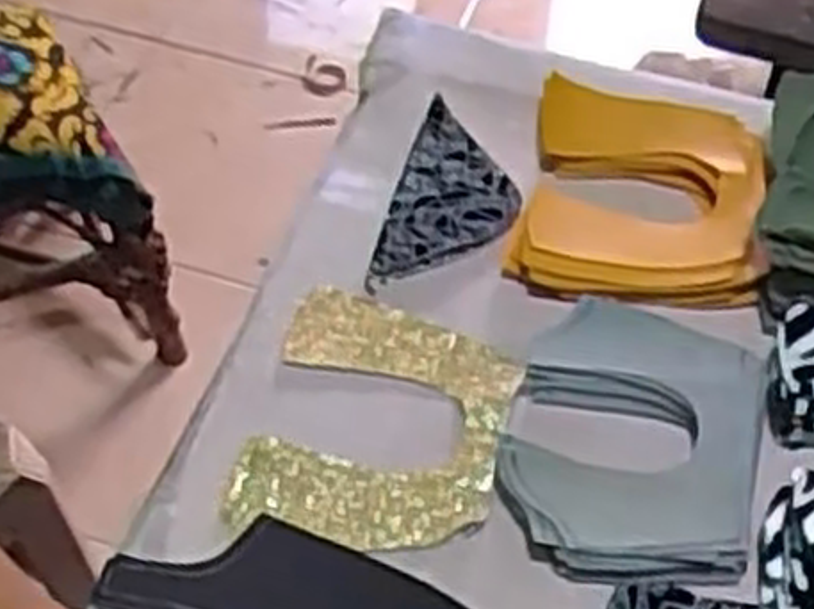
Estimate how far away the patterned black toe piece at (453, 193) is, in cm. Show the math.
Edge pixels: (443, 98), (367, 291)
Physical span ≈ 11.9 cm
Apparent span = √((443 − 367)² + (291 − 98)²) = 207 px
Focal length ≈ 1410 px
Distance from the camera = focal length × physical span / apparent span = 1410 × 11.9 / 207 = 81.1 cm
